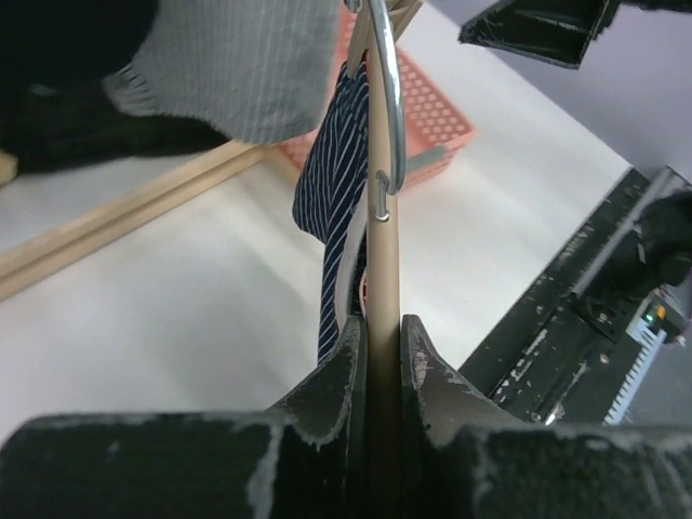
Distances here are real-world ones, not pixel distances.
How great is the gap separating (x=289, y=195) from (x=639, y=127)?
0.629m

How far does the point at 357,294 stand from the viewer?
0.168m

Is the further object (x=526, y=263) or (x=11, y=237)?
(x=526, y=263)

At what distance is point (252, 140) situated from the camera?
1.107ft

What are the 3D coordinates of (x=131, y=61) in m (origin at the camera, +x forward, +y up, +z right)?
(0.317, 0.129, -0.139)

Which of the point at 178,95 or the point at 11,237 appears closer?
the point at 178,95

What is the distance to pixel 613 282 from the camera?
58.5 cm

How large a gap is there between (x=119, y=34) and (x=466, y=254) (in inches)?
16.83

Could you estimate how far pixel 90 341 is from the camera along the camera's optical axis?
444mm

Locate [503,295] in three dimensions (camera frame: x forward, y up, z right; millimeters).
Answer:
(561, -45, 195)

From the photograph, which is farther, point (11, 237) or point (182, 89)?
point (11, 237)

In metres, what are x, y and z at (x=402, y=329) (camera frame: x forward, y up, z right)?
(0.127, -0.019, 0.016)

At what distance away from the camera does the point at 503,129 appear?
720mm

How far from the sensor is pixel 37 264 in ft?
1.486

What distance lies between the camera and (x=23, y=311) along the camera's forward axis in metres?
0.446

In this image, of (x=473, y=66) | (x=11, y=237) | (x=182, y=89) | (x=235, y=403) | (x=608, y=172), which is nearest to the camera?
(x=182, y=89)

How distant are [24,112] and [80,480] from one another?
0.526 m

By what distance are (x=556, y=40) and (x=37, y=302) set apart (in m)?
0.482

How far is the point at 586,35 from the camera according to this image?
28.0 centimetres

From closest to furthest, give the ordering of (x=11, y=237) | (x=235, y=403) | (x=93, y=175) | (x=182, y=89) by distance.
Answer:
(x=182, y=89) < (x=235, y=403) < (x=11, y=237) < (x=93, y=175)

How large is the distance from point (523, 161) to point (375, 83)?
0.587 meters

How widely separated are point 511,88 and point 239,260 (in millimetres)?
565

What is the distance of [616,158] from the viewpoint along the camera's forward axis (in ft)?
2.456
